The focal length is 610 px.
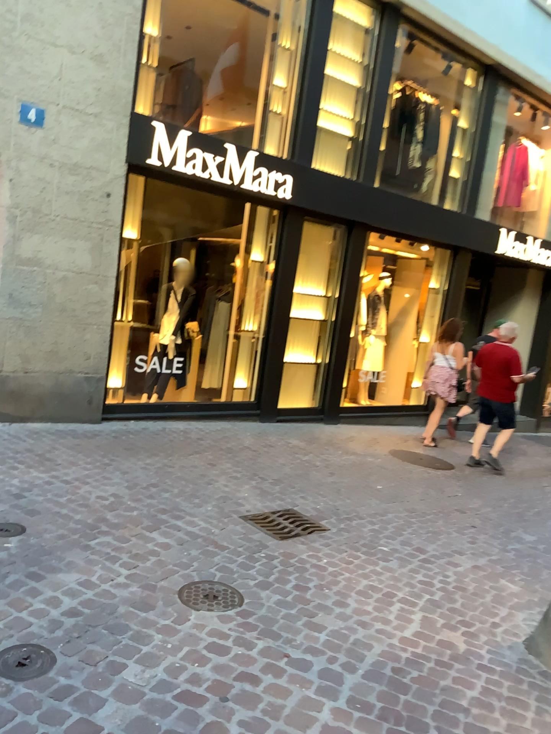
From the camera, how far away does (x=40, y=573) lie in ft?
8.82

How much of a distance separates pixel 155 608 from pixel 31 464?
1945 mm

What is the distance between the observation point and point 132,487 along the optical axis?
13.3 ft

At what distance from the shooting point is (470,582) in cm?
339

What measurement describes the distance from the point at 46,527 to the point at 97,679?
1.30 m

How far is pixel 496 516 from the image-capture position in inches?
186

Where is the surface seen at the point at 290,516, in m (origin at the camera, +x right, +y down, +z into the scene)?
(0.10, 1.05, 4.08)

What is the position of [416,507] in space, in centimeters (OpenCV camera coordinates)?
(107, 113, 463)

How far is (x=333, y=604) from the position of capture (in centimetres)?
285

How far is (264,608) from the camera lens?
107 inches

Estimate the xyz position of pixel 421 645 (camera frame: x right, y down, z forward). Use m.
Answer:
(0.62, 1.21, 2.57)

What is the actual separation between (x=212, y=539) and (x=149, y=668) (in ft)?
4.31

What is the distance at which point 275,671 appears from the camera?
221cm

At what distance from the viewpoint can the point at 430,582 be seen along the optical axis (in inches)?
130

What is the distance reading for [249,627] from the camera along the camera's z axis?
252 cm
